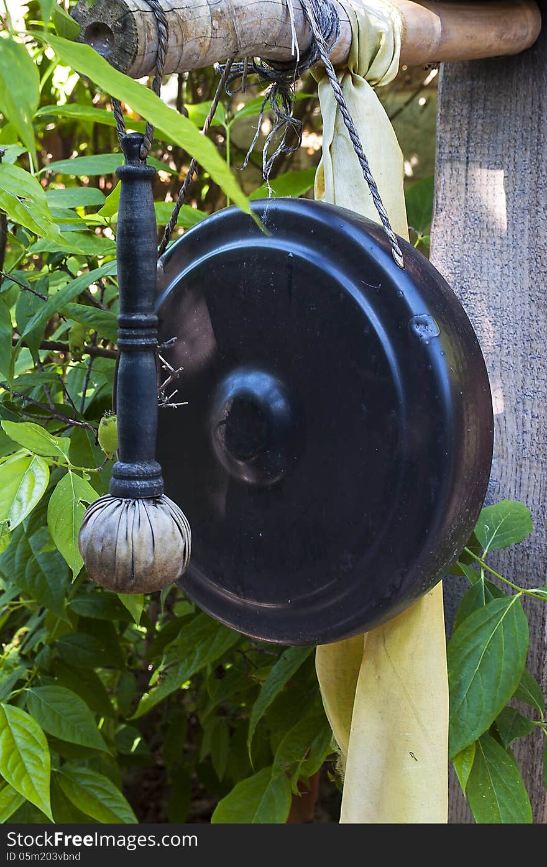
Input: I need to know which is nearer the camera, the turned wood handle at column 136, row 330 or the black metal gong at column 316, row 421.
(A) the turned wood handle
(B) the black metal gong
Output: A
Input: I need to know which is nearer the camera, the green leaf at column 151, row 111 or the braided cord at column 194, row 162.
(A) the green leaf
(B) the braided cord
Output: A
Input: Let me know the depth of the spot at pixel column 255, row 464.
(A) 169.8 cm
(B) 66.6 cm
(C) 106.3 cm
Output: C
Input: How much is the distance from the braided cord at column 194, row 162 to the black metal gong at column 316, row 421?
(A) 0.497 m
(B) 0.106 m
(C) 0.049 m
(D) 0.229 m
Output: D
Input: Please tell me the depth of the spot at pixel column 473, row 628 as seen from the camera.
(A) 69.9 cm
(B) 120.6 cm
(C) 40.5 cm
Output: B
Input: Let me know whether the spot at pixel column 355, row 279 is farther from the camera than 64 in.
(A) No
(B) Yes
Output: A
